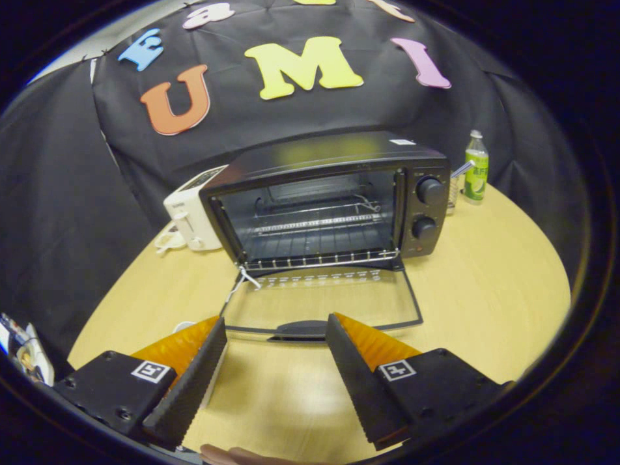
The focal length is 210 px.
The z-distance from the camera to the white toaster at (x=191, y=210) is 14.7 inches.
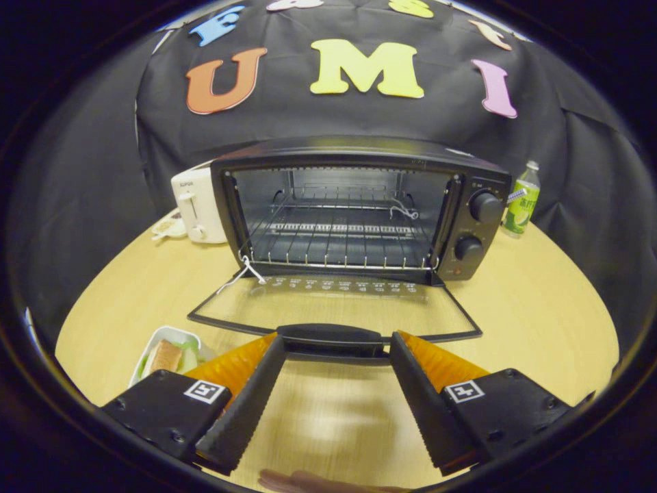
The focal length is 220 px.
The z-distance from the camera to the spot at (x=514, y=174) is 22.3 inches.
